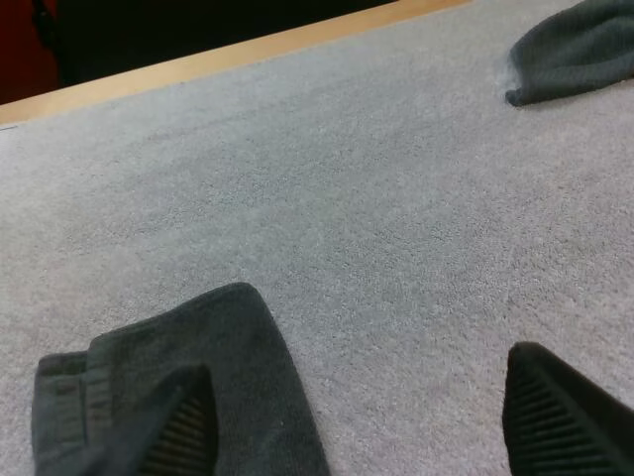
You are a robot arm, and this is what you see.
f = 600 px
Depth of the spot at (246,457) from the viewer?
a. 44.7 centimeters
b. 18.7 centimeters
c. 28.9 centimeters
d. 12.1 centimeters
c
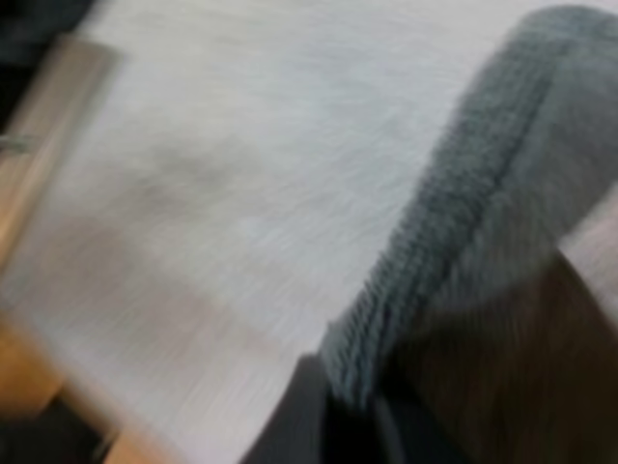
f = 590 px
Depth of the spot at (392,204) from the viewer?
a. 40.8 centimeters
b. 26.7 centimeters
a
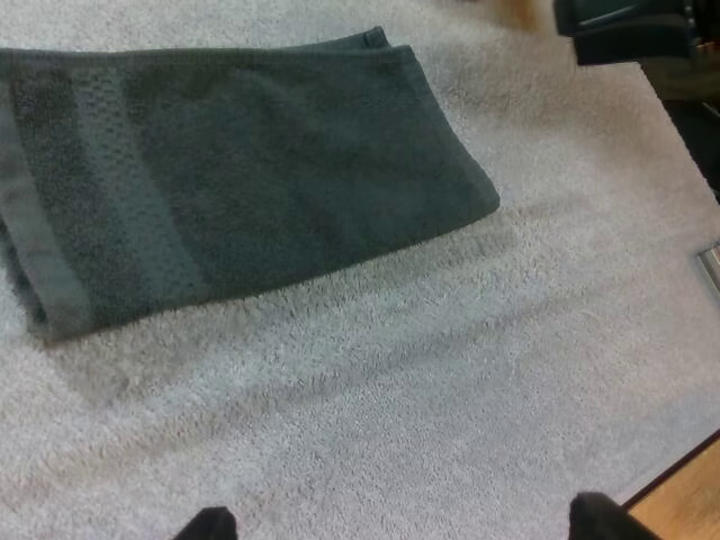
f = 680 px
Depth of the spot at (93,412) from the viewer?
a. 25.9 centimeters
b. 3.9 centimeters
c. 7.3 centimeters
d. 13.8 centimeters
a
